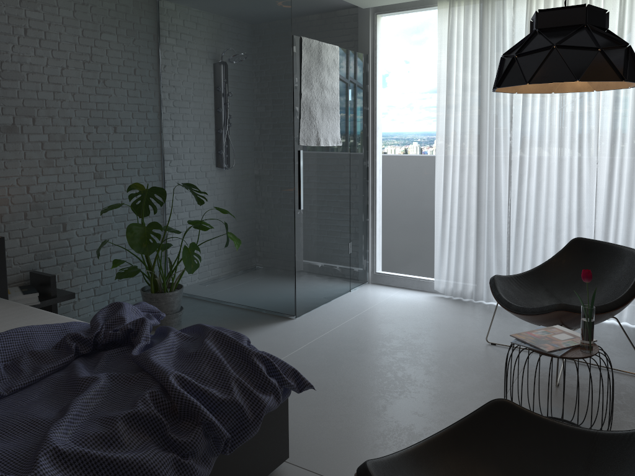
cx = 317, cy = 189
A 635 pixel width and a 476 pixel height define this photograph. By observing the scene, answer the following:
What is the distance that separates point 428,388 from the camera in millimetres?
2974

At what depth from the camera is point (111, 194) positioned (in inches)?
172

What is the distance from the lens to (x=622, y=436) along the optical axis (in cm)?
159

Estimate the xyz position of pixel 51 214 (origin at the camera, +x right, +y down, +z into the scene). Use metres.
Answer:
(-1.91, 0.18, 3.94)

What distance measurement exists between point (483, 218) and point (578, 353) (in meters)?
2.18

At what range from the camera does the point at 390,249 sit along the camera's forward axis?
5.05 meters

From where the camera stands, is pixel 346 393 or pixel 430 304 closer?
pixel 346 393

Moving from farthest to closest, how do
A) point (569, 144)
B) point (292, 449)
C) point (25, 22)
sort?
point (569, 144) > point (25, 22) > point (292, 449)

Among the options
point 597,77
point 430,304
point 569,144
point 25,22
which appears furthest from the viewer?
point 430,304

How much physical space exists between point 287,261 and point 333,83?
1474 mm

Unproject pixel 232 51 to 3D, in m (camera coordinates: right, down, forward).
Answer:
(-0.66, -1.07, 4.25)

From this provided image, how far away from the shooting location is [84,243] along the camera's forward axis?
417 centimetres

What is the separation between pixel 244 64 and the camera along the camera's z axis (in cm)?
420

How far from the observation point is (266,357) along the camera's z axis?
2.00 meters

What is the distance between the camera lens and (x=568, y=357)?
2.30m

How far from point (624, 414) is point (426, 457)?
1.52 meters

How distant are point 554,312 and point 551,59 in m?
1.47

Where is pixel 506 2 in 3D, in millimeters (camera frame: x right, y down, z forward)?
(1453, -1439, 4214)

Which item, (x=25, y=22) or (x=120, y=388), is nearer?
(x=120, y=388)

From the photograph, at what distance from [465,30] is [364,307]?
235cm

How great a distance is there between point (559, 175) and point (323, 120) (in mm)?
1821

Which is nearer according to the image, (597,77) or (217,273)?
(597,77)

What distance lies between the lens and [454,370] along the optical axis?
3207mm
